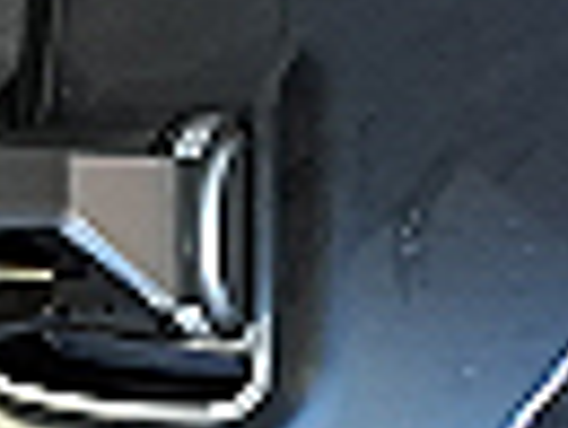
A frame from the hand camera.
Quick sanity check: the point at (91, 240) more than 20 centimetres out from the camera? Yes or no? yes
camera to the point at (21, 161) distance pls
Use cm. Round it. 27 centimetres
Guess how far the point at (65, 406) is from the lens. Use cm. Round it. 46 centimetres
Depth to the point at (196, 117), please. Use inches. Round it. 16 inches
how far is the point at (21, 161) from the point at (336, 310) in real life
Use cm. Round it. 22 centimetres
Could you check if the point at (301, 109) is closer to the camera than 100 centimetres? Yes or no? yes
